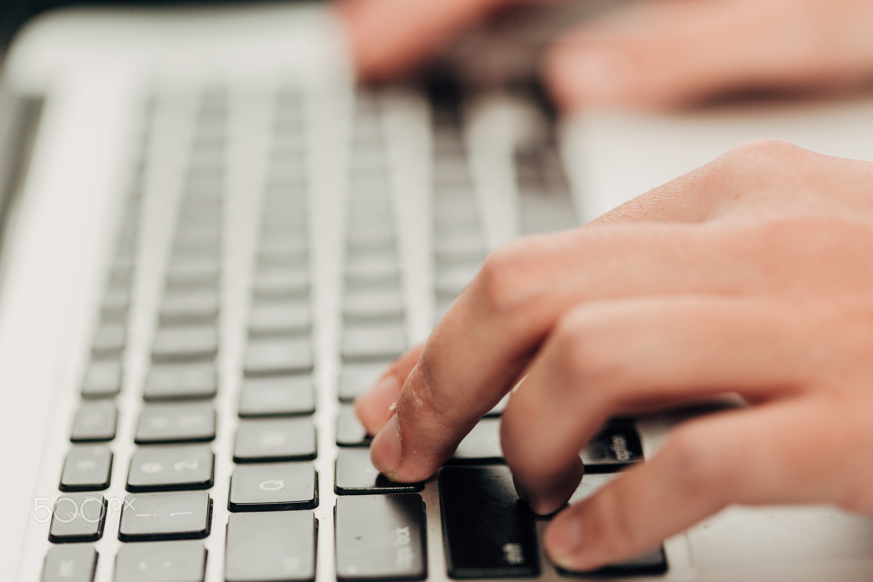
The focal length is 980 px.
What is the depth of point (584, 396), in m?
0.154
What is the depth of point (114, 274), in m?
0.224
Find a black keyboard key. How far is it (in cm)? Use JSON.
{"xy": [486, 524], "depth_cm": 17.2}
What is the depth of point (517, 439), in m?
0.162
